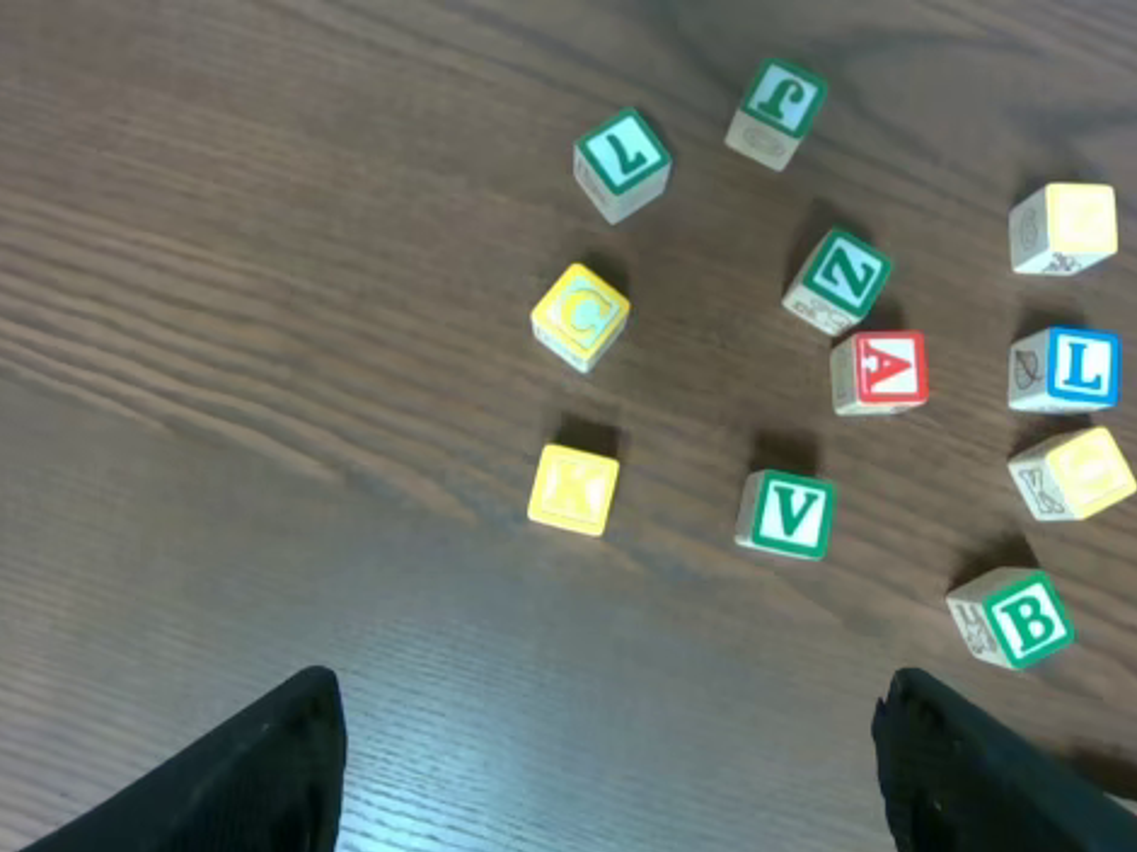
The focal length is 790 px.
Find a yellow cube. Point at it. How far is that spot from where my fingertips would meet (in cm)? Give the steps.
Where the fingertips would meet: pixel (598, 715), depth ≈ 9.5 cm
Yellow cube: pixel (1070, 473), depth ≈ 31.6 cm
Ahead = object depth - fingertip depth = 31.6 - 9.5 = 22.1 cm
Right of the fingertips ≈ 18.9 cm
Down from the fingertips ≈ -1.9 cm
Total distance = √(ahead² + right² + down²) = √(22.1² + 18.9² + (-1.9)²) = 29.1 cm
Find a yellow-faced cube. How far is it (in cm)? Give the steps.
Location: (581, 313)
Edge pixels: (554, 349), (605, 284)
Size in pixels = √((605 - 554)² + (349 - 284)²) = 83 px
True size ≈ 3.3 cm
Depth = focal length × true size / size in pixels = 790 × 3.3 / 83 = 31.4 cm
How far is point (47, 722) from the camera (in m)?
0.314
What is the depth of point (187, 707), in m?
0.317
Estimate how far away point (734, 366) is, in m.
0.345
